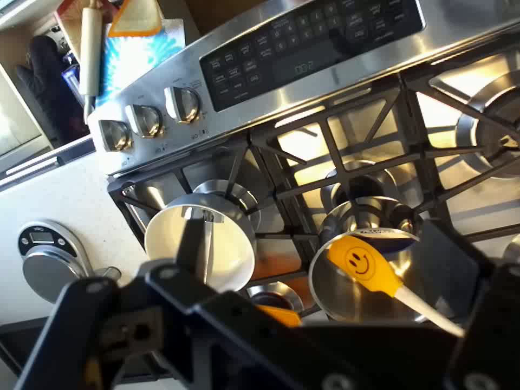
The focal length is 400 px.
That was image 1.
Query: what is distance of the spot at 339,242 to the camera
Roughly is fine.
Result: 584 millimeters
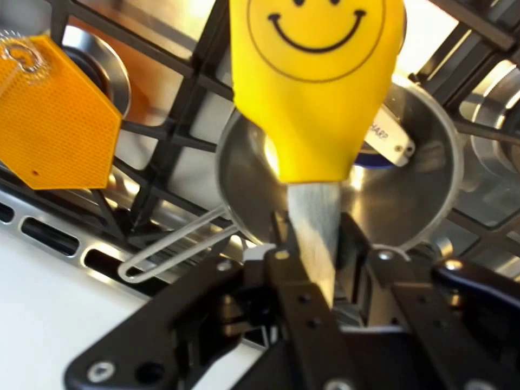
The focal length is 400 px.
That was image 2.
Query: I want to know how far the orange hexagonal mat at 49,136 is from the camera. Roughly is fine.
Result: 408 millimeters
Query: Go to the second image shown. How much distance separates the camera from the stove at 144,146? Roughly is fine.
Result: 434 millimeters
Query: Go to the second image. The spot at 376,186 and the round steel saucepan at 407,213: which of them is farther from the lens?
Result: The spot at 376,186
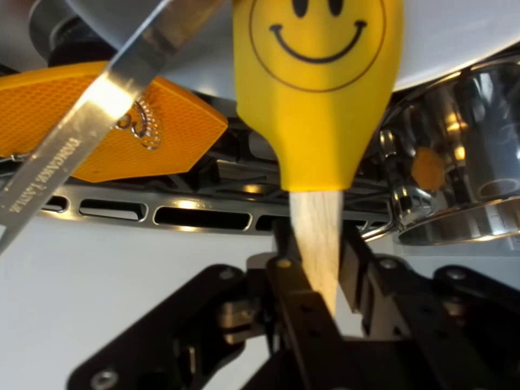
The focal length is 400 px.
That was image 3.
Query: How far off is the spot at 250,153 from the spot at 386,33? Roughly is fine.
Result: 279 millimeters
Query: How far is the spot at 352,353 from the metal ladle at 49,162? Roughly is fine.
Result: 130 millimeters
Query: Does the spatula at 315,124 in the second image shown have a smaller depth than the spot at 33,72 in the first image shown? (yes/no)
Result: Yes
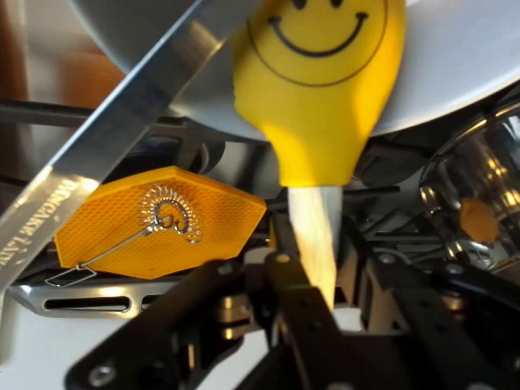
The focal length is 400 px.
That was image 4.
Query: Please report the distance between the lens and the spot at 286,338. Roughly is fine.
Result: 91 millimeters
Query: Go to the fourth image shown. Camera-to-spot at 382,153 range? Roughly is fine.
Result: 313 millimeters
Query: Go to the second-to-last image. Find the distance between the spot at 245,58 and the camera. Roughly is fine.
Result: 146 millimeters
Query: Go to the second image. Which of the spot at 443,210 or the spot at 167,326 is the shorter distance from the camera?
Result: The spot at 167,326
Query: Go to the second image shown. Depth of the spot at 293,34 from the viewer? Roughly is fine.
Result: 130 millimeters
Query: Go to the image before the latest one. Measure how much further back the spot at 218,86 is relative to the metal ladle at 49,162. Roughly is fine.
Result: 24 millimeters
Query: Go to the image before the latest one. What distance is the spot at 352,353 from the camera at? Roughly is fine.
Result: 84 millimeters
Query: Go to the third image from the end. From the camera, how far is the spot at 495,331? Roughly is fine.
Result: 115 millimeters
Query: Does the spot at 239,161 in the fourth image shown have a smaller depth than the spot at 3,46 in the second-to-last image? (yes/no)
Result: No
